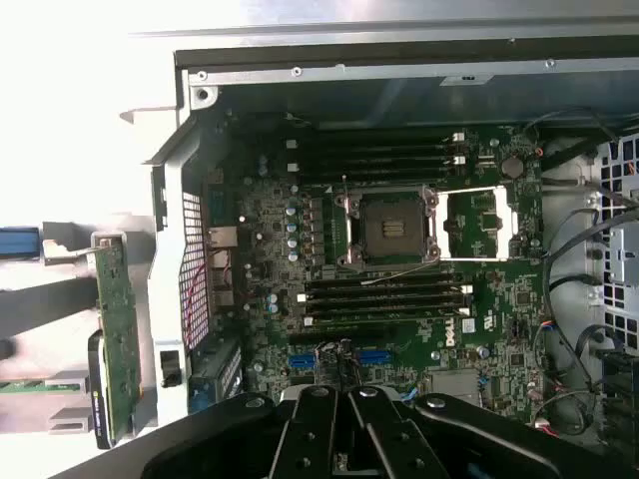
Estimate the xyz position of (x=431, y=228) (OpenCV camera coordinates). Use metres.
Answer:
(0.102, -0.015, 0.356)

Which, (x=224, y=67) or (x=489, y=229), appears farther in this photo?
(x=489, y=229)

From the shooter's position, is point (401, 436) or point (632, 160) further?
point (632, 160)

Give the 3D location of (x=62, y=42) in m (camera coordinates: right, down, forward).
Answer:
(-0.238, -0.188, 0.361)

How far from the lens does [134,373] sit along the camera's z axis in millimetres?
340

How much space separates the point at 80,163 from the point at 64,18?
0.133 meters

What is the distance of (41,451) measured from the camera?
376 millimetres

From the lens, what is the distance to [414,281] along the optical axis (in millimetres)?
360

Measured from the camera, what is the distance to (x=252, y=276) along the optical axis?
13.91 inches

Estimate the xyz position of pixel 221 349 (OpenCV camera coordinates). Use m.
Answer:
(-0.077, 0.083, 0.309)

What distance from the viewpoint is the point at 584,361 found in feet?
1.218

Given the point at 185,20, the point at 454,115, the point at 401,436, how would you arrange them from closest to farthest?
the point at 401,436 < the point at 454,115 < the point at 185,20

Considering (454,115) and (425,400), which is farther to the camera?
(454,115)

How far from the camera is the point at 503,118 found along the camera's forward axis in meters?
0.345

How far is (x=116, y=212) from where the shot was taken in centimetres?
36.9

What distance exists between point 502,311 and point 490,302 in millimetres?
15

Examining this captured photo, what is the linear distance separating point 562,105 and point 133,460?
1.190 feet

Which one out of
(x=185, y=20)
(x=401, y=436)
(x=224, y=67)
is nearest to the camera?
(x=401, y=436)

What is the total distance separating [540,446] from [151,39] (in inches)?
16.43

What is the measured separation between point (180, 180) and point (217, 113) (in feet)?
0.190

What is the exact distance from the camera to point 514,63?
0.688ft

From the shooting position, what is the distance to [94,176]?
36.8cm

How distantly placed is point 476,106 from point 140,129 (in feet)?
0.796
